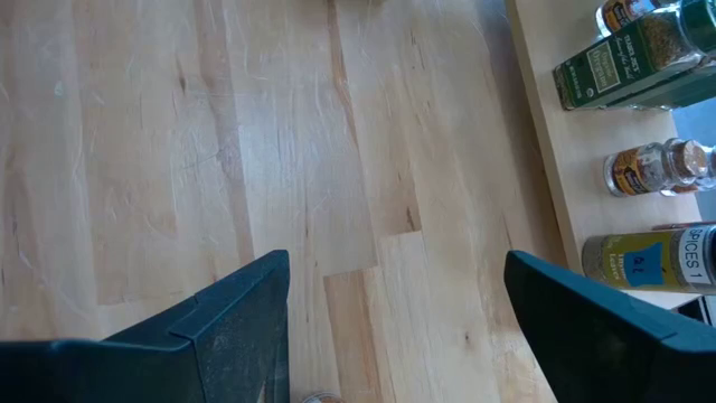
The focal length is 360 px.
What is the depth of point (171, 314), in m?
0.066
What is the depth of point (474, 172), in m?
0.321
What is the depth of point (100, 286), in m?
0.201
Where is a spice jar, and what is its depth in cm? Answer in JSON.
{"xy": [644, 169], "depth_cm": 29.6}
